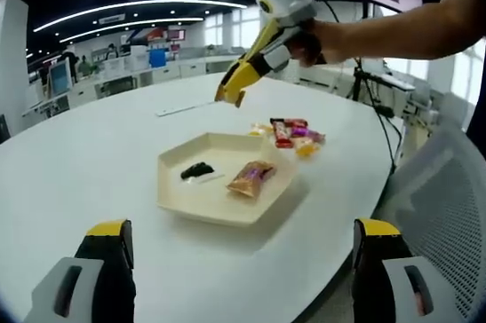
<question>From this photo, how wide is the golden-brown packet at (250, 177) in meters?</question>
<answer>0.037 m</answer>
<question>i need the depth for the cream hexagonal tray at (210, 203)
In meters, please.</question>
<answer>0.244 m</answer>
